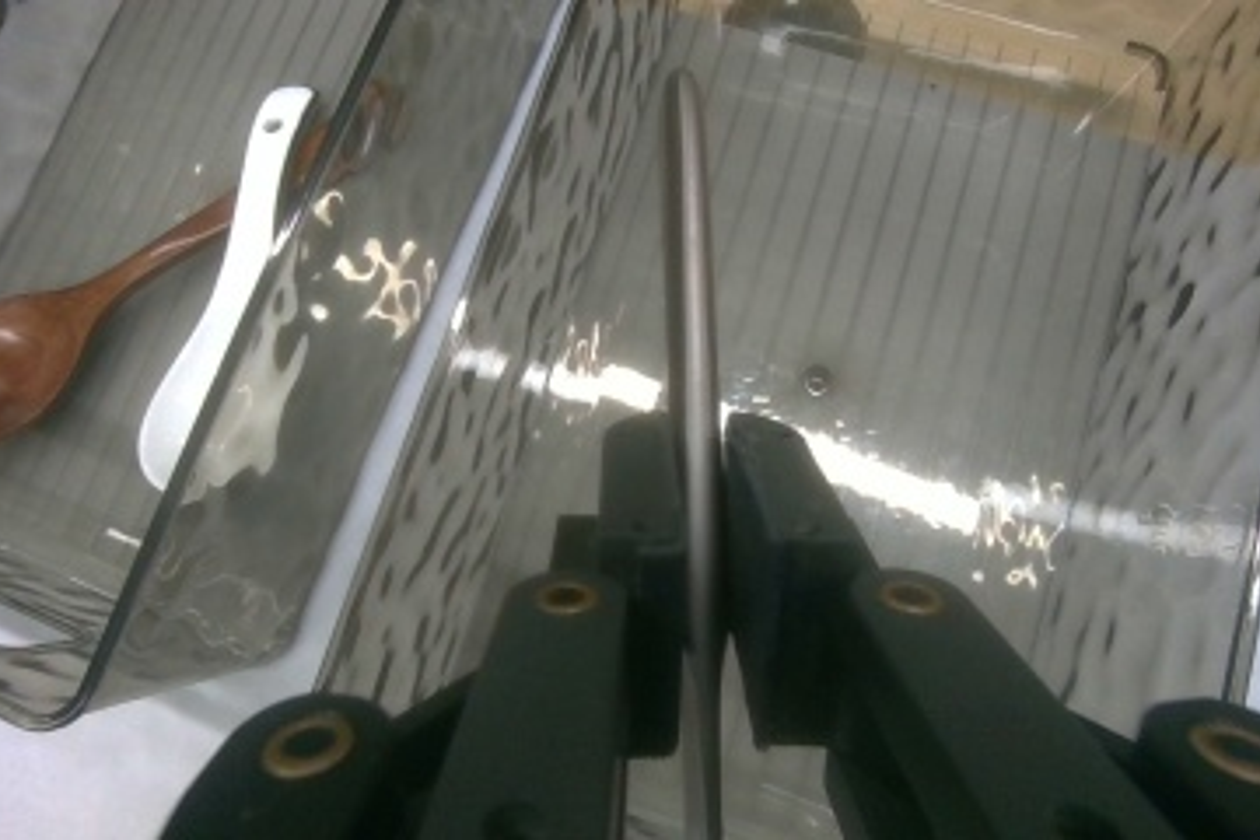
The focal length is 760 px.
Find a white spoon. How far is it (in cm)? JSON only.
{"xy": [229, 264], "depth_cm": 22.5}
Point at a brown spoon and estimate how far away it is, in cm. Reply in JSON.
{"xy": [8, 358], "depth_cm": 22.2}
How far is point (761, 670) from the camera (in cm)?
7.7
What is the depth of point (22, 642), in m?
0.230
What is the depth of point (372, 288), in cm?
19.7
